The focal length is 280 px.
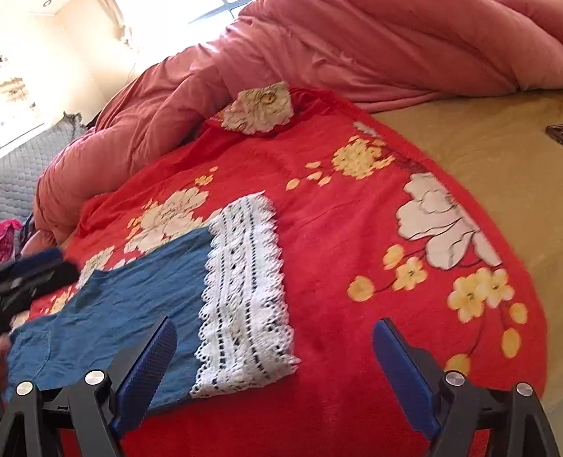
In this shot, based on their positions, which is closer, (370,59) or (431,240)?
(431,240)

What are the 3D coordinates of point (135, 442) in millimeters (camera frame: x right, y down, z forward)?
(-108, 156, 138)

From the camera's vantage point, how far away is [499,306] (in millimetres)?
117

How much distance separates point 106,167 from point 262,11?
573mm

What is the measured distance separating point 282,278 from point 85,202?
0.822 meters

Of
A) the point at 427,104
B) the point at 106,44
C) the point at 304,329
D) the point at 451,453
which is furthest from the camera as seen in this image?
the point at 106,44

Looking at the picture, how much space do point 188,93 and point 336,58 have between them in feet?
1.074

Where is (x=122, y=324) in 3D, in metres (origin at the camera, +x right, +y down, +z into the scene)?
(-0.160, 0.095, 0.235)

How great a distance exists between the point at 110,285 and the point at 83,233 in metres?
0.459

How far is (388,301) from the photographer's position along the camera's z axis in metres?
0.153

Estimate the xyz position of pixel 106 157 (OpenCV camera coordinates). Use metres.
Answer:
(-0.477, -0.204, 0.638)

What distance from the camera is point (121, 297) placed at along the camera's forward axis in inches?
11.03

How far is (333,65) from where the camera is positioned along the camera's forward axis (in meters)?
0.448

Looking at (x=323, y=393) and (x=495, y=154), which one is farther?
(x=495, y=154)

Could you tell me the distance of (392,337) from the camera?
3.59 inches

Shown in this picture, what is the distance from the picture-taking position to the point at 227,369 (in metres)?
0.145

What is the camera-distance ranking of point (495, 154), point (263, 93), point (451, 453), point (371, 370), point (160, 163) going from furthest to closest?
point (160, 163) → point (263, 93) → point (495, 154) → point (371, 370) → point (451, 453)

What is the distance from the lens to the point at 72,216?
767 mm

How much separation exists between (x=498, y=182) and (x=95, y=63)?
11.176ft

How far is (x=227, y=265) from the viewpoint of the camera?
22.7cm

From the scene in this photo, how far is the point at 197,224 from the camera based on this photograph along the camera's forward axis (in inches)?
14.32

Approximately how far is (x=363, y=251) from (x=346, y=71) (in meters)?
0.395

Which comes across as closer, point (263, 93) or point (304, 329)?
point (304, 329)
